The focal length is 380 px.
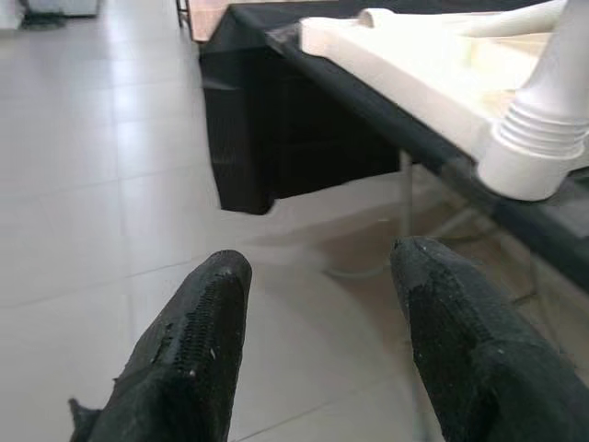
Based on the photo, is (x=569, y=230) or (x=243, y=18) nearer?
(x=569, y=230)

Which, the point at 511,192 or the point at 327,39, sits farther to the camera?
the point at 327,39

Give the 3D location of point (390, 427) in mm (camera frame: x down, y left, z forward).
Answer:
(424, -192, 762)

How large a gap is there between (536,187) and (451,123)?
9.3 centimetres

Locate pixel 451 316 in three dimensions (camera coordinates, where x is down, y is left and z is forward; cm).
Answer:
(1.7, -2.8, 6.6)

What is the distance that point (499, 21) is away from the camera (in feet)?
1.545

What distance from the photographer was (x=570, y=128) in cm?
23.6

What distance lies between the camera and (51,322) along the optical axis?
867 millimetres

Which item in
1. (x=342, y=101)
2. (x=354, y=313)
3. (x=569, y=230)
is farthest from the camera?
(x=354, y=313)

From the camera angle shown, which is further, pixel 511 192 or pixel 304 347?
pixel 304 347

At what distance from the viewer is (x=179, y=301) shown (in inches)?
2.94

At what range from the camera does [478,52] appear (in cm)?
42.3

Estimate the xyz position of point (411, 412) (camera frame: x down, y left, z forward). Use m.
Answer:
(0.404, -0.243, 0.784)

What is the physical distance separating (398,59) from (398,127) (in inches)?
3.10

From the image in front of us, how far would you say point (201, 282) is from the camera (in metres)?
0.079

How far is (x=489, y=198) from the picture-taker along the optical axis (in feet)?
0.946

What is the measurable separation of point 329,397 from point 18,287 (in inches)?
32.17

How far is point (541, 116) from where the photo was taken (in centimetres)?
24.3

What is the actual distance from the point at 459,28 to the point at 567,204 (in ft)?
0.958

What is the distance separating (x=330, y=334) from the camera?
34.57 inches

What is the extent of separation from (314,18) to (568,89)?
13.88 inches

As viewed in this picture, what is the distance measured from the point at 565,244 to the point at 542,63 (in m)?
0.120

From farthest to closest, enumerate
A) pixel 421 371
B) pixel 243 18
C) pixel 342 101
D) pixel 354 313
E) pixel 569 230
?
pixel 354 313 → pixel 243 18 → pixel 342 101 → pixel 569 230 → pixel 421 371
